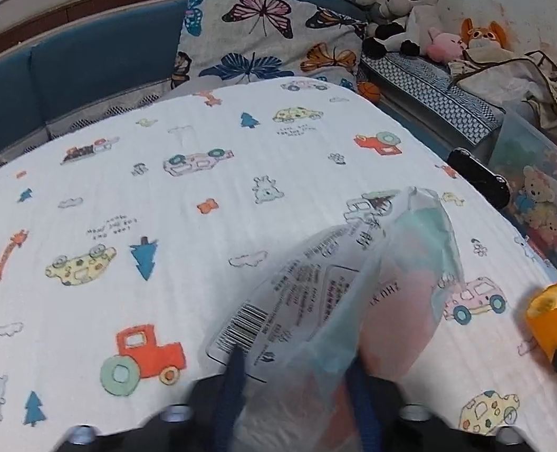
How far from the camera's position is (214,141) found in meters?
0.259

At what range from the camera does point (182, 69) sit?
0.836m

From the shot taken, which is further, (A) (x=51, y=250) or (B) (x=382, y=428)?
(A) (x=51, y=250)

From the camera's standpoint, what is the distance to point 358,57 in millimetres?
987

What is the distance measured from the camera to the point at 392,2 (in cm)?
88.8

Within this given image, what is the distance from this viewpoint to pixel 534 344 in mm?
141

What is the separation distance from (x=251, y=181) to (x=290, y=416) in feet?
0.535

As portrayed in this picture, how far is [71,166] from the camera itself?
0.238 metres

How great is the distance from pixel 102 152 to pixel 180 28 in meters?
0.789

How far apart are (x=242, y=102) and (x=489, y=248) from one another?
0.844 ft

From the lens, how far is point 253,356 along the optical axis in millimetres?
106

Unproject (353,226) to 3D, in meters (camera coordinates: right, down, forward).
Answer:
(0.032, 0.000, 0.137)

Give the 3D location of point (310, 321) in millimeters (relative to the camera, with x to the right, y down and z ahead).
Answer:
(11, 32, 106)

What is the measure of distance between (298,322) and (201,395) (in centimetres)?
4.4

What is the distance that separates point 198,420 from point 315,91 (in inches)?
13.38

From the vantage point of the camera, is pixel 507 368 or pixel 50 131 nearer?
pixel 507 368

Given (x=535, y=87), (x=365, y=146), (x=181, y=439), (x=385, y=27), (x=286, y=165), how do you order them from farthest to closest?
(x=385, y=27)
(x=535, y=87)
(x=365, y=146)
(x=286, y=165)
(x=181, y=439)

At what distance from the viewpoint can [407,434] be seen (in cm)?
6.1

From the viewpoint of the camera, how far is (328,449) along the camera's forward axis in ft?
0.310

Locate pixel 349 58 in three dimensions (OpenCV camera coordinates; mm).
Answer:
(224, -564, 956)

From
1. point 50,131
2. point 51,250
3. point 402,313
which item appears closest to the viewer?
point 402,313

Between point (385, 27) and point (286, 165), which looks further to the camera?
point (385, 27)

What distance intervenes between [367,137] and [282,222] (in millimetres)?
133
